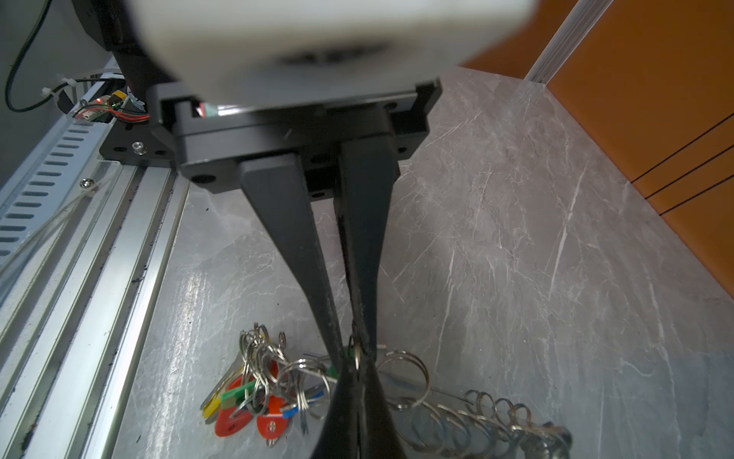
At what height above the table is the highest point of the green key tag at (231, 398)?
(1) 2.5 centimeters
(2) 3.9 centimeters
1
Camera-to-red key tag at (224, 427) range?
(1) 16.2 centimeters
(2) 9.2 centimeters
1
